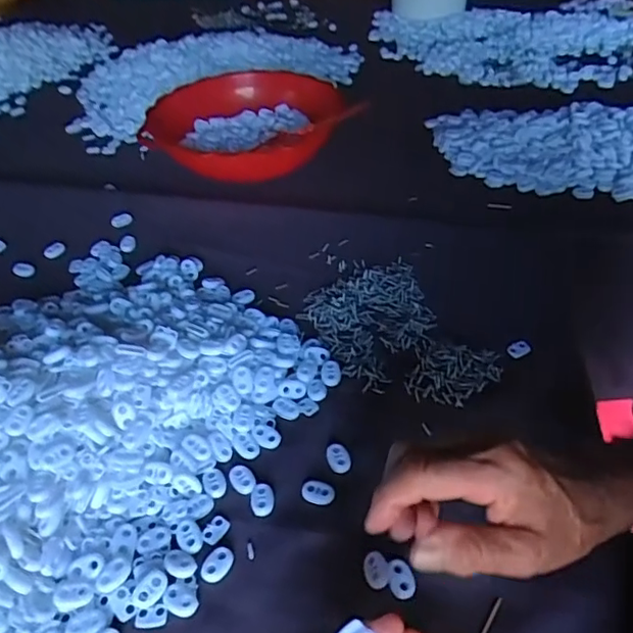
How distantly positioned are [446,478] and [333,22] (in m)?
1.072

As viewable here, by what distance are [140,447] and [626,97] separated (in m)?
0.821

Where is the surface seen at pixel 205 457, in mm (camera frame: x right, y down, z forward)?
(-78, 99, 415)

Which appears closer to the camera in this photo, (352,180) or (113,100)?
(352,180)

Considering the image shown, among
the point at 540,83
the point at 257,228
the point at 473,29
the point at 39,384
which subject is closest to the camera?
the point at 39,384

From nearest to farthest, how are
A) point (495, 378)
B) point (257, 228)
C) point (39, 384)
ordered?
point (39, 384) → point (495, 378) → point (257, 228)

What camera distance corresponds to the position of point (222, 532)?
0.386 meters

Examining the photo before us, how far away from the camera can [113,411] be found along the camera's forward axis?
41.4cm

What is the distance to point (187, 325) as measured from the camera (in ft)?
1.606

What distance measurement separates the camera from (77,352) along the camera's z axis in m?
0.438

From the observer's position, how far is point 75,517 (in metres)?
0.383

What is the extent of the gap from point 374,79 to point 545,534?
2.886 feet

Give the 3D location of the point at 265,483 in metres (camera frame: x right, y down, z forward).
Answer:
(-0.035, 0.115, 0.407)

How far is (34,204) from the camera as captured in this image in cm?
68.4

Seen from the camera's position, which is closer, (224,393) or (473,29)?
(224,393)

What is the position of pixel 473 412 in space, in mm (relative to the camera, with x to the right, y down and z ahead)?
(118, 73, 446)

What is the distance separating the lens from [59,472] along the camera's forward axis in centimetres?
38.0

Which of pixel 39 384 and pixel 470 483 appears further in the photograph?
pixel 39 384

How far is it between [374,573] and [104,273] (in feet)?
1.268

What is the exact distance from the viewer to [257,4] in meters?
1.266

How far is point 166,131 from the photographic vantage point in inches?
29.83

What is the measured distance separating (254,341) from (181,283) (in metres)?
0.108

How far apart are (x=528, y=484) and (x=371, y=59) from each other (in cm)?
91.1
